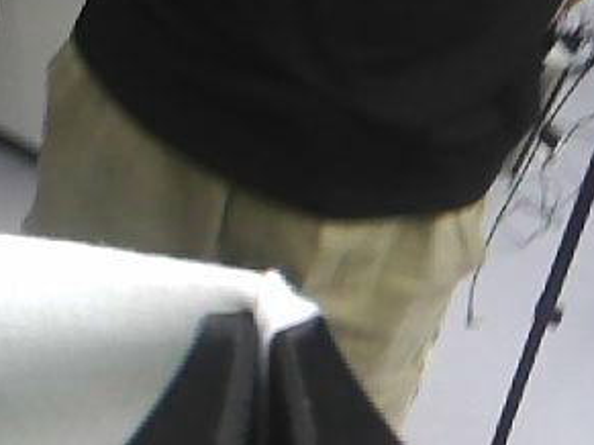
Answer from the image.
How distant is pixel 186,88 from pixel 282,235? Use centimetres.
From pixel 282,235 to pixel 186,88 it is 13.2 centimetres.
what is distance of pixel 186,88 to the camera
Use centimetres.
In camera coordinates, pixel 186,88 has a depth of 72.2 centimetres.
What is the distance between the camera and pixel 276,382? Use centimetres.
Pixel 276,382 sits 10.3 centimetres from the camera.
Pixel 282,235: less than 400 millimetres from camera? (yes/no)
No.
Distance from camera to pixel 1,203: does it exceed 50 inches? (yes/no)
Yes.
